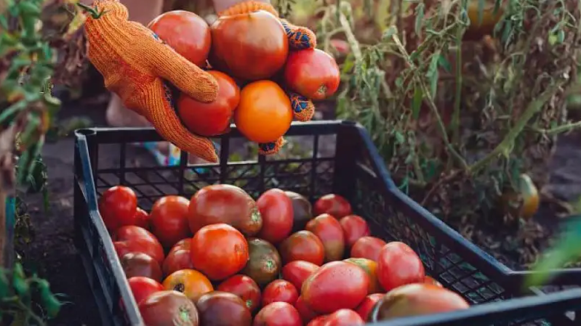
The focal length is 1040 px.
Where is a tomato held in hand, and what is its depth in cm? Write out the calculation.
Position in the image: (249, 45)
Edges: (213, 43), (288, 46)
Span in the image = sqrt((288 - 213)**2 + (46 - 43)**2) = 75 px
True span ~ 7.7 cm
Distance = focal length * true span / span in the image = 1040 * 7.7 / 75 = 106.8 cm
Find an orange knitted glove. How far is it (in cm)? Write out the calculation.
Position in the image: (147, 75)
Edges: (94, 3), (218, 160)
Span in the image = sqrt((218 - 94)**2 + (160 - 3)**2) = 200 px
True span ~ 20.0 cm
Distance = focal length * true span / span in the image = 1040 * 20.0 / 200 = 104.0 cm
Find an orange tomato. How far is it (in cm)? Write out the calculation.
Position in the image: (263, 112)
Edges: (262, 142), (265, 80)
Span in the image = sqrt((265 - 262)**2 + (142 - 80)**2) = 62 px
True span ~ 6.4 cm
Distance = focal length * true span / span in the image = 1040 * 6.4 / 62 = 107.4 cm
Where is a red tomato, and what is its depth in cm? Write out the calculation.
Position in the image: (335, 287)
Edges: (303, 297), (369, 277)
Span in the image = sqrt((369 - 303)**2 + (297 - 277)**2) = 69 px
True span ~ 6.7 cm
Distance = focal length * true span / span in the image = 1040 * 6.7 / 69 = 101.0 cm
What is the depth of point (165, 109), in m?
1.052
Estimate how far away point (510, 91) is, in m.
1.361
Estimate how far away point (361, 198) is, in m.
1.268
